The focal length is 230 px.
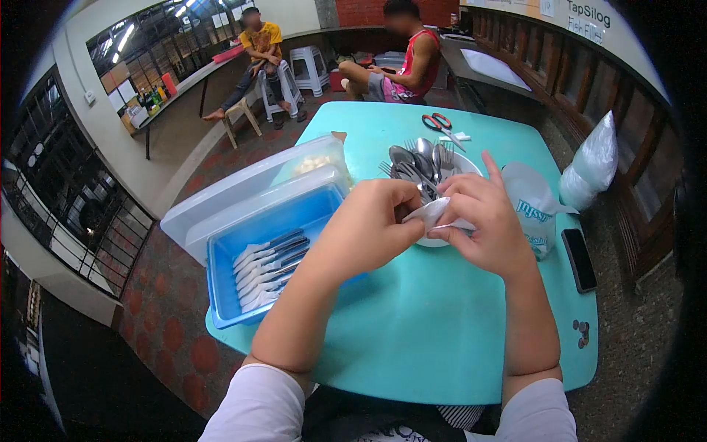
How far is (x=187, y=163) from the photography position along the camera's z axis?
1.854 meters

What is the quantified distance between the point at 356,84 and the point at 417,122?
870 mm

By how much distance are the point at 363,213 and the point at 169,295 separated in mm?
1697

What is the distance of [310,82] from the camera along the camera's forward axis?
7.663ft

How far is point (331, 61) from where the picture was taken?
2.249 m

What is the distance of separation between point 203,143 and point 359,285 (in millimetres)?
2432

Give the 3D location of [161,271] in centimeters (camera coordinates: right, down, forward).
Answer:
(-146.8, 35.3, 132.7)

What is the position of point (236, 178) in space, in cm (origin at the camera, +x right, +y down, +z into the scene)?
(-15.3, -6.8, 28.3)

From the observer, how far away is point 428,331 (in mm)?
339

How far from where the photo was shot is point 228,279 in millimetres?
405

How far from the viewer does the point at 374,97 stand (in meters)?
1.194

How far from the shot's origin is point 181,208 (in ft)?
0.843

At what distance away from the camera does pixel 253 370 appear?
0.728 feet

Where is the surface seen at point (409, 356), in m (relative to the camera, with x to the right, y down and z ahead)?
(0.106, 0.214, 0.321)

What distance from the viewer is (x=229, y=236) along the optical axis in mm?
437
